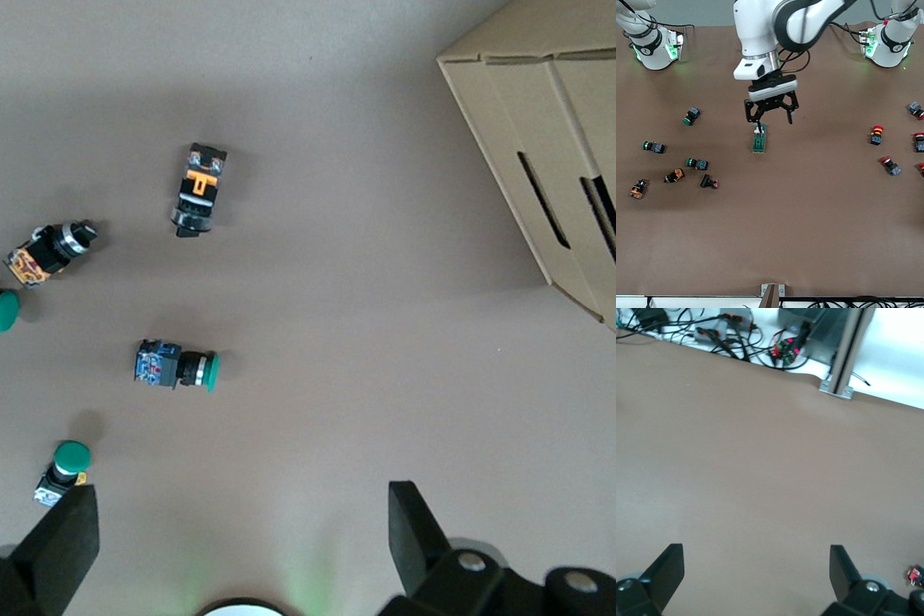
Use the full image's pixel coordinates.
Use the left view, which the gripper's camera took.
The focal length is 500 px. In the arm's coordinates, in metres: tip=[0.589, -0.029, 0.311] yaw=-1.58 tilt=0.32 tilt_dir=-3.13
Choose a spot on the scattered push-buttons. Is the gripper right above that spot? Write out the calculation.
Scattered push-buttons: at (179, 367)
Spot straight below the gripper: (257, 227)
Gap right in the picture ≈ -0.079 m
Gap up in the picture ≈ -0.133 m
Picture right, in the arm's axes = (cos(yaw), sin(yaw)) = (cos(-1.58), sin(-1.58)) = (-0.009, -1.000)
Picture up, in the arm's axes = (-sin(yaw), cos(yaw)) = (1.000, -0.009)
Move = gap right * picture right + gap up * picture up = -0.079 * (-0.009, -1.000) + (-0.133) * (1.000, -0.009) = (-0.132, 0.080) m
Goal = tip + move = (0.589, -0.029) + (-0.132, 0.080) = (0.457, 0.051) m
Length of the move = sqrt((-0.132)^2 + 0.080^2) = 0.154 m
Lined up (within 0.02 m)? 0.154 >= 0.02, so no
